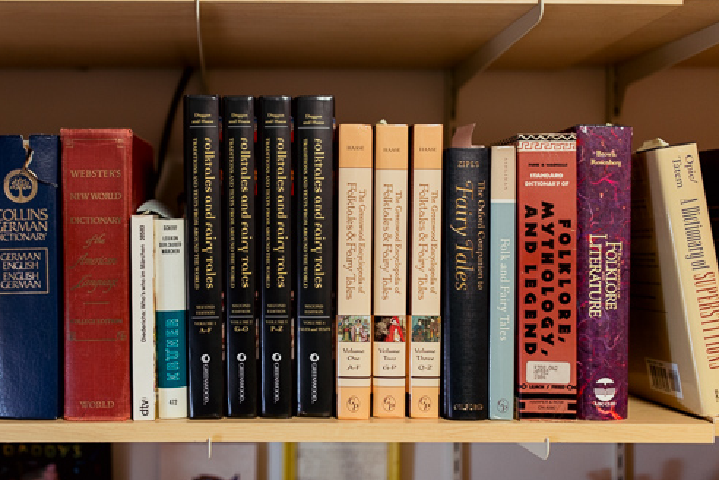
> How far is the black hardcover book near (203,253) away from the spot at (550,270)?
281mm
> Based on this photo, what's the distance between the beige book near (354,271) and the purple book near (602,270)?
201mm
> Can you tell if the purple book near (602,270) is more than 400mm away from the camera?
yep
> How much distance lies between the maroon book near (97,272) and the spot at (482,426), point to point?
336mm
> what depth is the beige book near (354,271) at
623mm
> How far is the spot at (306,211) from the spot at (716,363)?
358mm
